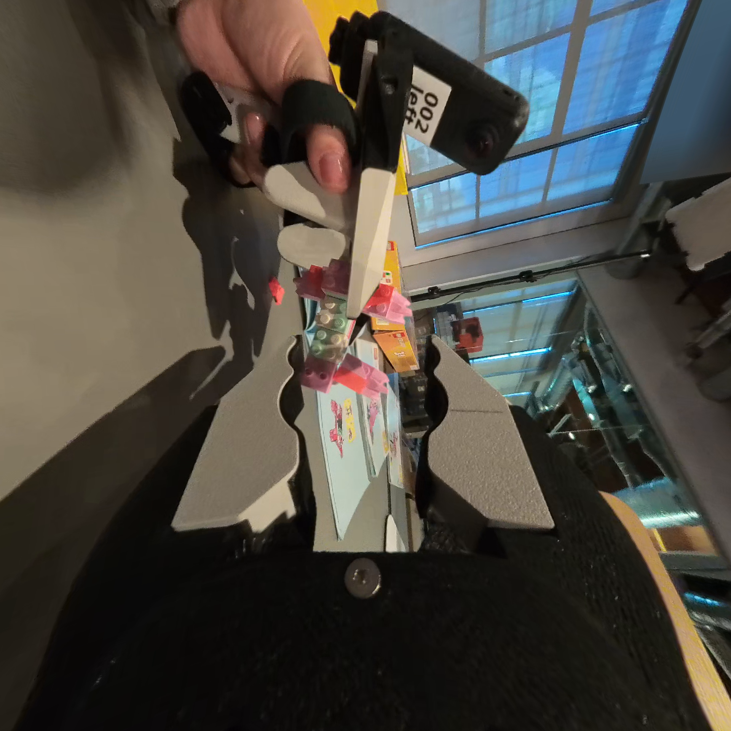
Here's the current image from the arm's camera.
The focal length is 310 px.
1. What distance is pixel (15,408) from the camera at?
Around 0.086 meters.
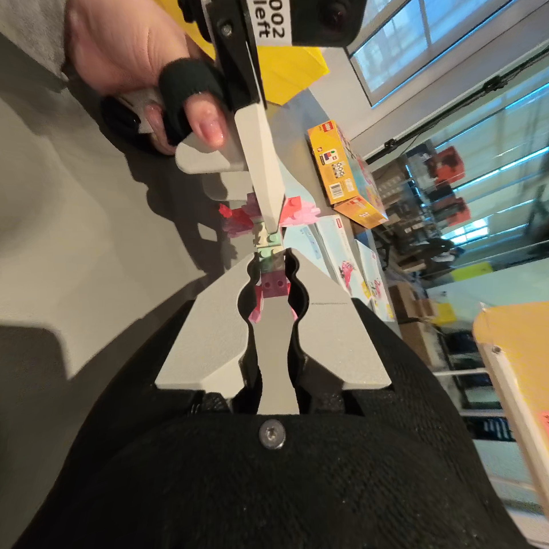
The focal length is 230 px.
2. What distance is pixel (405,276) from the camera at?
Around 4.794 meters.
